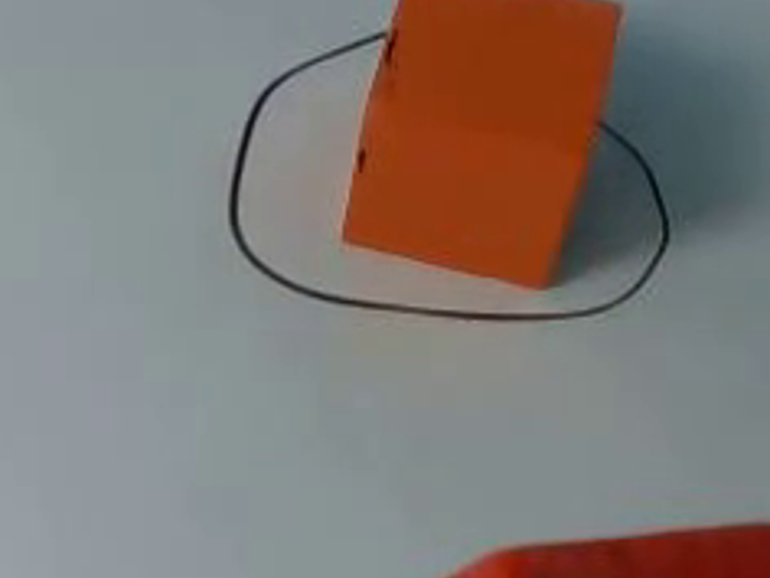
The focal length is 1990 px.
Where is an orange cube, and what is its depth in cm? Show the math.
Pixel: (491, 86)
Edge pixels: (369, 94), (590, 149)
Span in pixels = √((590 - 369)² + (149 - 94)²) = 228 px
True span ≈ 5.0 cm
Distance = focal length · true span / span in pixels = 1990 · 5.0 / 228 = 43.6 cm
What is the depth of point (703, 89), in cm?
51.9
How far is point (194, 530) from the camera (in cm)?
43.8
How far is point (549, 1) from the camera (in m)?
0.448
